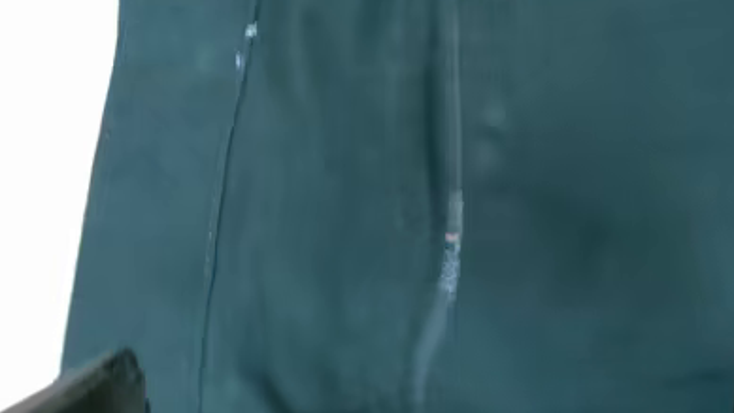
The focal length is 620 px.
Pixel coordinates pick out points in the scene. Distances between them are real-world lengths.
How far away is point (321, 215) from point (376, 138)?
0.03 metres

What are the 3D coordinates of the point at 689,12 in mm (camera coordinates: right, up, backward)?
(114, 69, -200)

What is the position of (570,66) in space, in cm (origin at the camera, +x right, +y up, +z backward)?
(6.8, 4.7, -19.7)

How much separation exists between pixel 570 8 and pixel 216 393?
168 millimetres

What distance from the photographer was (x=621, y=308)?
0.21 meters

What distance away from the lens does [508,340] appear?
0.673 ft

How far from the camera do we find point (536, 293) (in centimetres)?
20.5

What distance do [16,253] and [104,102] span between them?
51 mm

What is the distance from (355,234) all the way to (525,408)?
0.272 feet

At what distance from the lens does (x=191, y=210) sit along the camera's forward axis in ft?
0.65

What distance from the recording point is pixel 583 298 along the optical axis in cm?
20.6

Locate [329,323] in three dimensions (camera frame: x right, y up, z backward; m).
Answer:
(-0.011, -0.037, -0.201)

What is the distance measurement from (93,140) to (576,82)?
0.15 metres

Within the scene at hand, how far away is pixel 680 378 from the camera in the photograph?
0.687ft

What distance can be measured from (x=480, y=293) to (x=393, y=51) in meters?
0.08

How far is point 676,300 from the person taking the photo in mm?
207

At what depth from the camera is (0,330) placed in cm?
19.5

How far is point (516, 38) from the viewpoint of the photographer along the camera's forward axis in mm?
194
